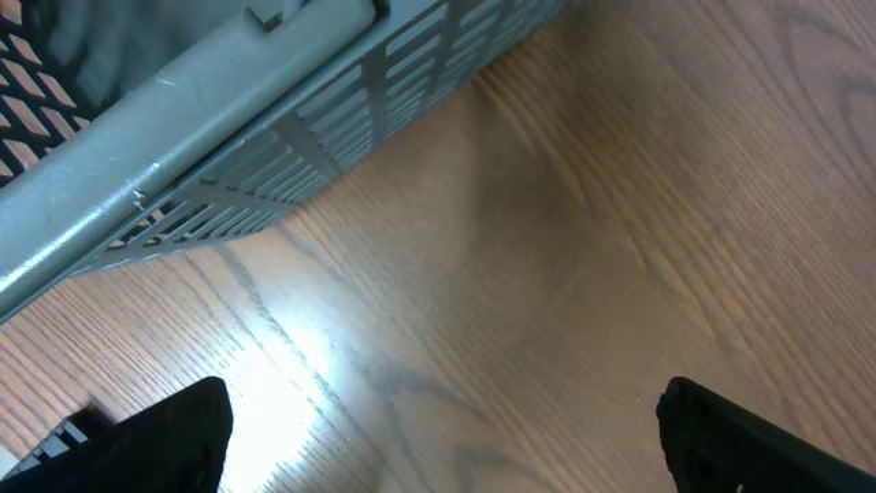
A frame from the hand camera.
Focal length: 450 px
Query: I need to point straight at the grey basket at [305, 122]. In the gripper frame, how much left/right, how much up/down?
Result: 4.7 cm left, then 4.3 cm up
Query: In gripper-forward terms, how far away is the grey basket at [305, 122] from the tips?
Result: 8.9 cm
